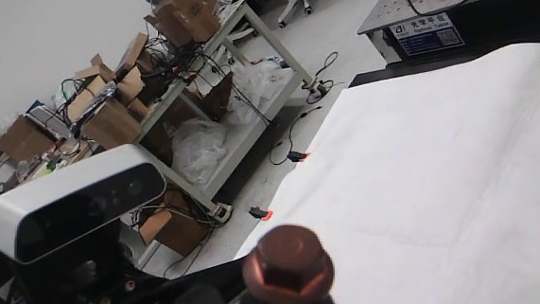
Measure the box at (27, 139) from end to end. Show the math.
True size: about 27.8 cm
Edge pixels: (12, 157), (37, 128)
Size in pixels = sqrt((37 - 12)^2 + (157 - 128)^2) = 38 px
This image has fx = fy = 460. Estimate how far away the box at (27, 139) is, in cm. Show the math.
Distance = focal length * true size / size in pixels = 460 * 27.8 / 38 = 336.5 cm
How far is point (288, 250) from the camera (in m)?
0.089
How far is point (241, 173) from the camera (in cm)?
292.0
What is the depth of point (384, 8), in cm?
88.1
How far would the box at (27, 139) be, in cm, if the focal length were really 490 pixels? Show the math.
Distance = focal length * true size / size in pixels = 490 * 27.8 / 38 = 358.5 cm
